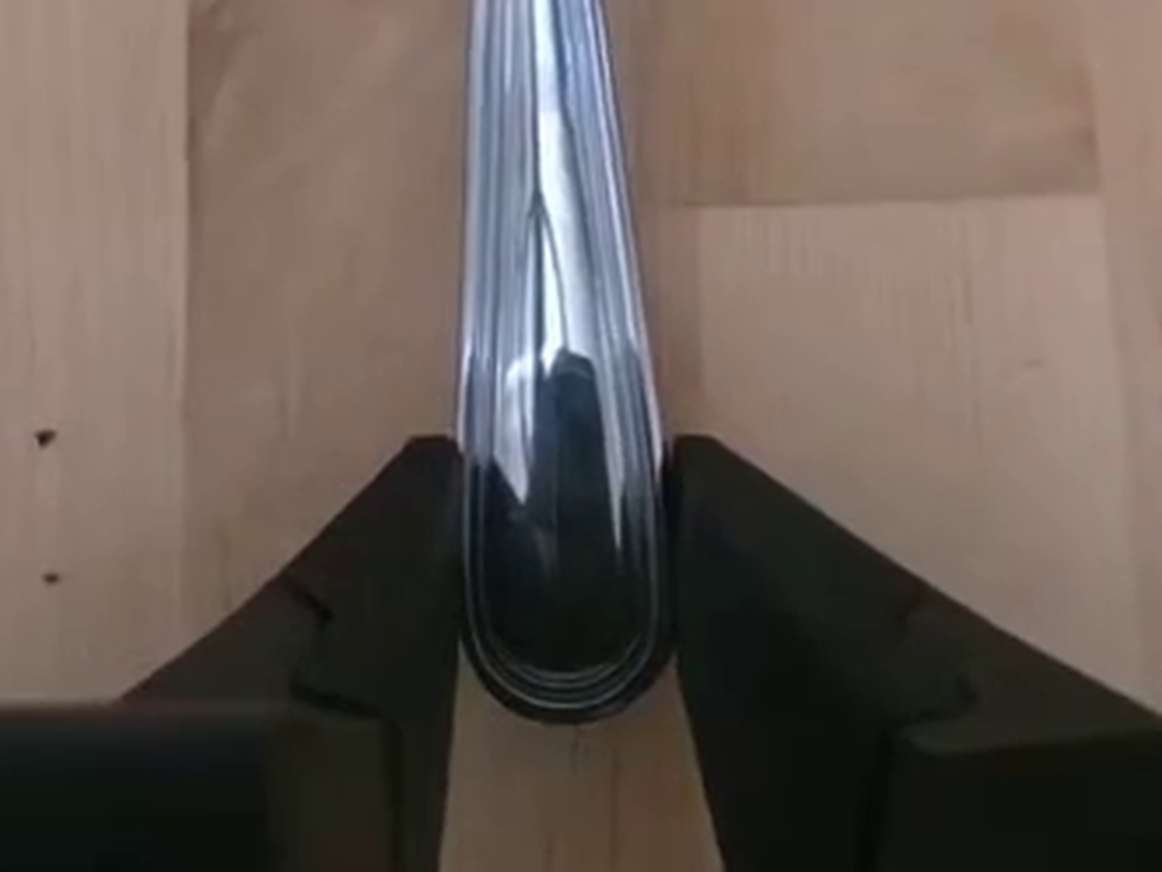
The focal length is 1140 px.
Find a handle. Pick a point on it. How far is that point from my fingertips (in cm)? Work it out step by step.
Where the fingertips would meet: pixel (586, 486), depth: about 10.9 cm
Handle: pixel (561, 432), depth: about 9.6 cm
Forward = object depth - fingertip depth = 9.6 - 10.9 = -1.3 cm
Right of the fingertips: about -0.3 cm
Down from the fingertips: about -0.7 cm
Distance = sqrt(forward^2 + right^2 + down^2) = sqrt((-1.3)^2 + (-0.3)^2 + (-0.7)^2) = 1.5 cm
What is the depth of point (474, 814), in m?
0.098
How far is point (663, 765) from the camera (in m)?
0.097
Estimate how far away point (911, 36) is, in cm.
10.3
